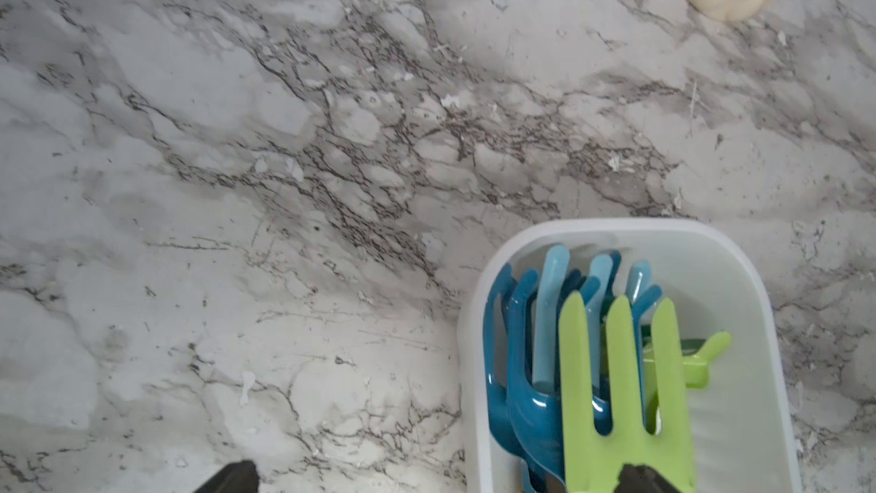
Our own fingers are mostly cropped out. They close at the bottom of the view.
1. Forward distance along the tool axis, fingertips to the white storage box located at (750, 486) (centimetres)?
~6.1 centimetres
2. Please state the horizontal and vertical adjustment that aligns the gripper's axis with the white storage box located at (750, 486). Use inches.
right 6.1 inches / down 3.5 inches
